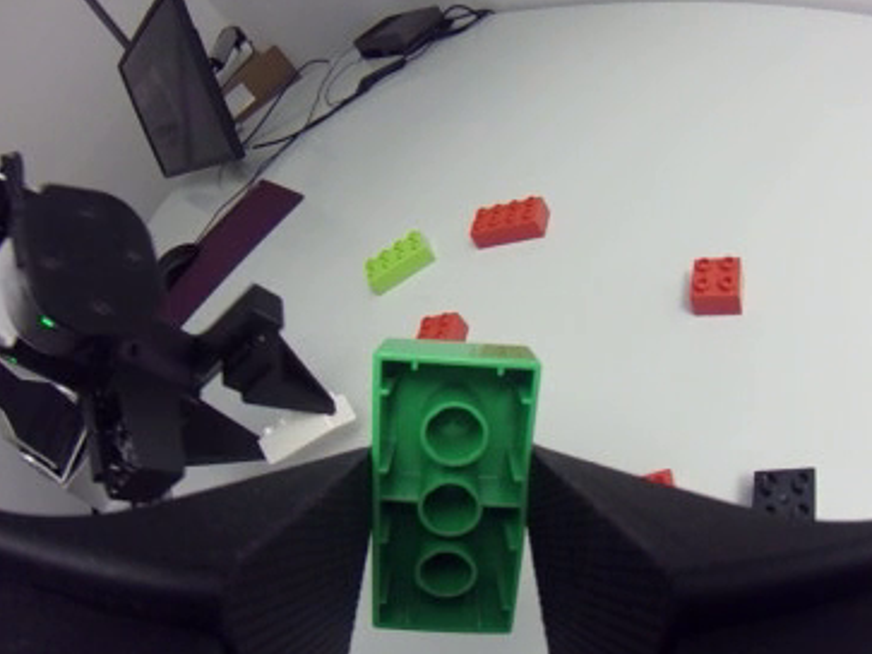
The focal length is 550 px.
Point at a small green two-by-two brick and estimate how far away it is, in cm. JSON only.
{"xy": [407, 258], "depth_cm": 49.0}
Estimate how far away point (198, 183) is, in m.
1.293
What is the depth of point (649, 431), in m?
0.289
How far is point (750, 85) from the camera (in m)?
0.435
